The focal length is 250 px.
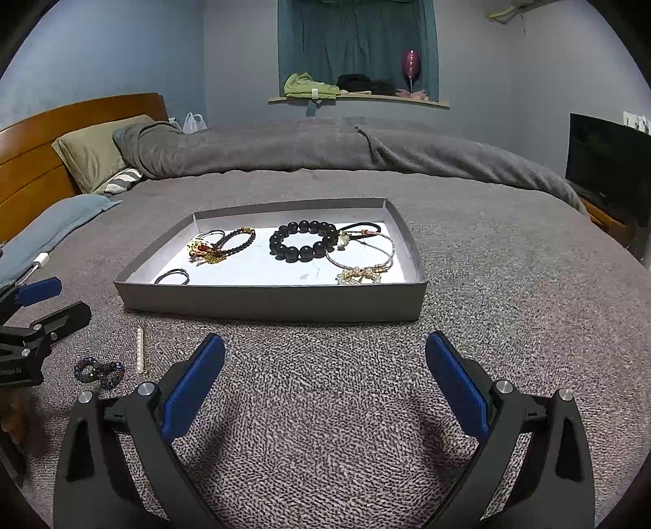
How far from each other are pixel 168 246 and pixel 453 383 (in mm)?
339

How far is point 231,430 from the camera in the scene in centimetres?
11.0

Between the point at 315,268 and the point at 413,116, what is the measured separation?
2180 mm

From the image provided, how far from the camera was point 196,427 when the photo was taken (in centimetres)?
10.9

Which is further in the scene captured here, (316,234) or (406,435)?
(316,234)

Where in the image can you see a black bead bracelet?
[304,241]

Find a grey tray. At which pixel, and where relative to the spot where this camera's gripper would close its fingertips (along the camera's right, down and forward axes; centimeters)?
(276, 304), offset (-3.4, -1.0, 4.8)

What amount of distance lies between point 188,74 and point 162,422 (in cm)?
249.4

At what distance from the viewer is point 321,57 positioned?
1970mm

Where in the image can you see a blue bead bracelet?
(99, 370)

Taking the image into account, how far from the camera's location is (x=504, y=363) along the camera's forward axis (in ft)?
0.420

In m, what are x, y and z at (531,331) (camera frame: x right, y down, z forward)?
(0.169, 0.052, 0.146)

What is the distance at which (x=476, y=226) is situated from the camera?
322mm

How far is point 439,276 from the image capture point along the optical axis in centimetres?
22.3

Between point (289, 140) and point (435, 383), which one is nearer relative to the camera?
point (435, 383)

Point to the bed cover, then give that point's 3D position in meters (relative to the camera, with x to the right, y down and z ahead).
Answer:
(507, 292), at (0.175, 0.024, 0.189)

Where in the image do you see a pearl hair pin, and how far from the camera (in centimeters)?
(140,350), 15.9 centimeters

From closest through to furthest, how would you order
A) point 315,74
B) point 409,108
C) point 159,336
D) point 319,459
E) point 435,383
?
point 319,459
point 435,383
point 159,336
point 409,108
point 315,74

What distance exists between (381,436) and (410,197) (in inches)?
16.51

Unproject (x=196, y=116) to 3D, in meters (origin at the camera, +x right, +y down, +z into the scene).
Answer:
(-1.070, -1.280, 1.647)

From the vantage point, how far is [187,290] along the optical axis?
6.98 inches

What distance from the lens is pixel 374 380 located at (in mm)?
138
